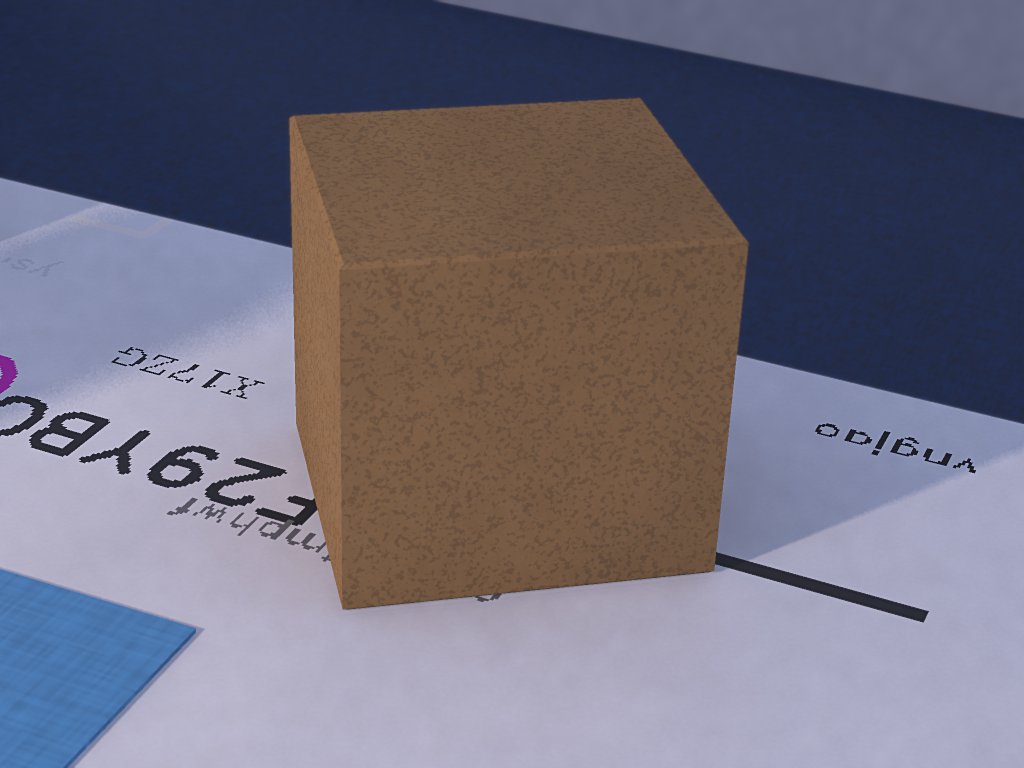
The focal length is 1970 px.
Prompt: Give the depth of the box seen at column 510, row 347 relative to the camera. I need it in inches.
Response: Maybe 13 inches.

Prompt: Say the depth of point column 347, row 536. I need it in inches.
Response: I'd say 14 inches.

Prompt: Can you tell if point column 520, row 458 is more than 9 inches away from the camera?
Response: Yes

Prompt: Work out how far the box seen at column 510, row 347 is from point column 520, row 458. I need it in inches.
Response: About 1 inch.

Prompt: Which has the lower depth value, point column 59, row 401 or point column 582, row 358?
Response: Point column 582, row 358, by the look of it.

